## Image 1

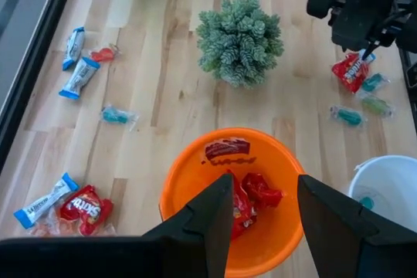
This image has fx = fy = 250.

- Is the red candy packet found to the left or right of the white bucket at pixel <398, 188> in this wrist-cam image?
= left
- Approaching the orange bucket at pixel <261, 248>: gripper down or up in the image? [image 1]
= down
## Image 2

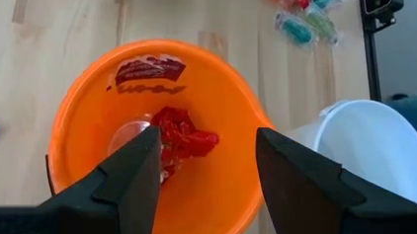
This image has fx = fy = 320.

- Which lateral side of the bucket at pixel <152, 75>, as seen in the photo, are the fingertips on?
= right
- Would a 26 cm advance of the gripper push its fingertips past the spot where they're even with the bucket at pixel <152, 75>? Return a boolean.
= True
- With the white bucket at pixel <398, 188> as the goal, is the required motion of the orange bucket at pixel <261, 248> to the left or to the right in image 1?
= right
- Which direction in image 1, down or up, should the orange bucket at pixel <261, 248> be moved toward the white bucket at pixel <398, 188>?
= up
